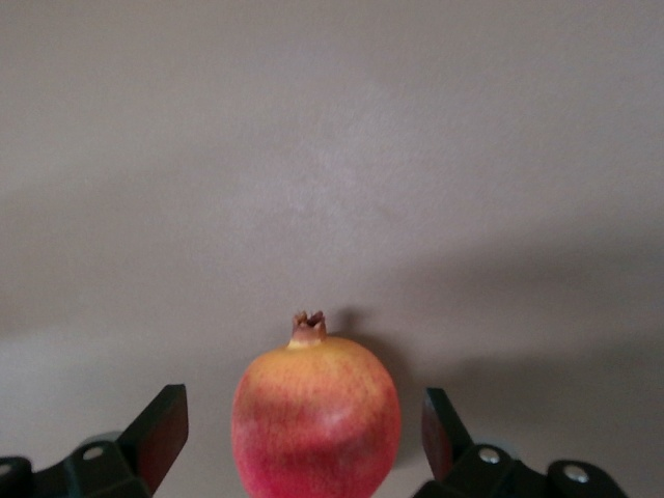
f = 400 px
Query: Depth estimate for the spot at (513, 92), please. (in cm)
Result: Looks like 19 cm.
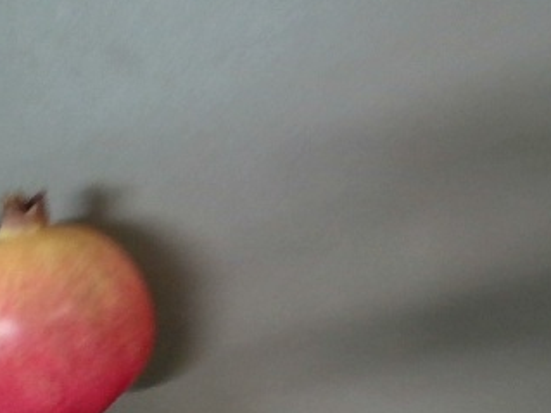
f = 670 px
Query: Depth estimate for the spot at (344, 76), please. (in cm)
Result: Looks like 25 cm.
